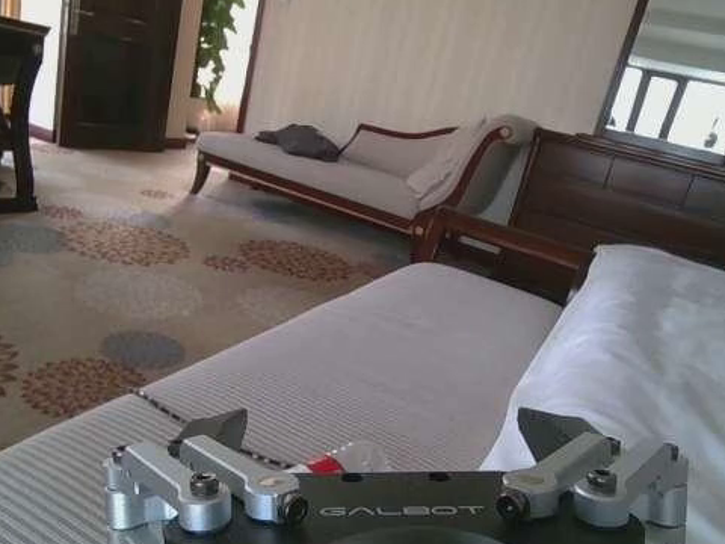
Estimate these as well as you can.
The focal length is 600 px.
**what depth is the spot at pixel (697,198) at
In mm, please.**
Around 2788 mm.

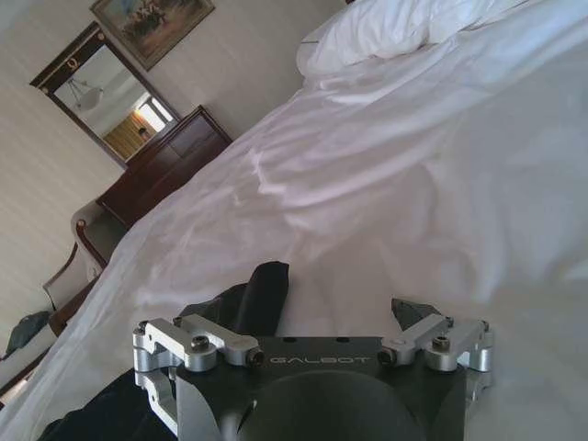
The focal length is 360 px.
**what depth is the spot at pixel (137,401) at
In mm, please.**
Around 316 mm.

